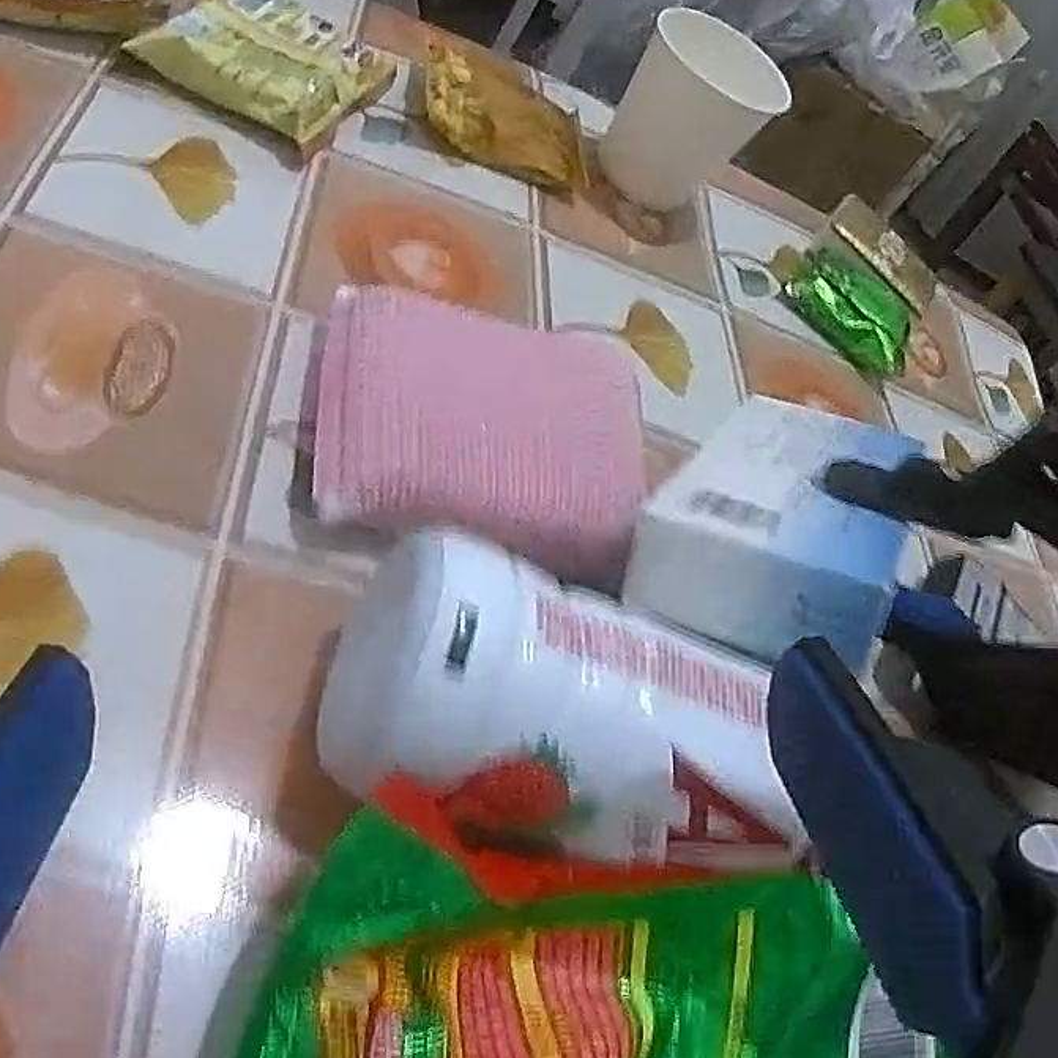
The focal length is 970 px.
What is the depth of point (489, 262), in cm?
38.7
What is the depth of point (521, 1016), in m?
0.192
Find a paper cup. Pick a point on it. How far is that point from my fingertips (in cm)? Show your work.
Where the fingertips would meet: at (431, 654), depth ≈ 13.1 cm
Paper cup: at (705, 85), depth ≈ 40.0 cm
Forward = object depth - fingertip depth = 40.0 - 13.1 = 26.9 cm
Right of the fingertips ≈ 12.0 cm
Down from the fingertips ≈ -17.4 cm
Distance = √(forward² + right² + down²) = √(26.9² + 12.0² + (-17.4)²) = 34.2 cm
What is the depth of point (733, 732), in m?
0.209
